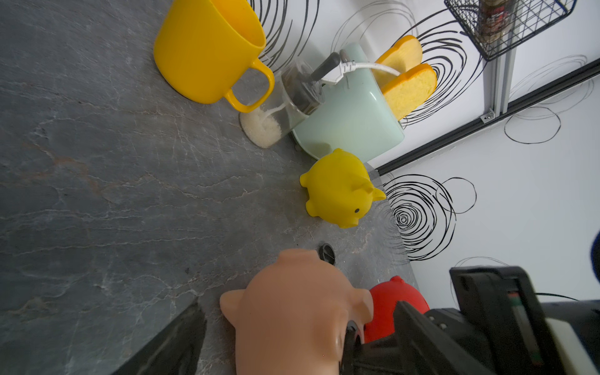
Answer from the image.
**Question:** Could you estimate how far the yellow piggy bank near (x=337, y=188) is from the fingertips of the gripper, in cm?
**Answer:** 23.1

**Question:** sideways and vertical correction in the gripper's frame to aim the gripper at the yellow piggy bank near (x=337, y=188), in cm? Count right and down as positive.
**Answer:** [5.9, 5.2]

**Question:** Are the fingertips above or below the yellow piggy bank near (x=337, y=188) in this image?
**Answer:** below

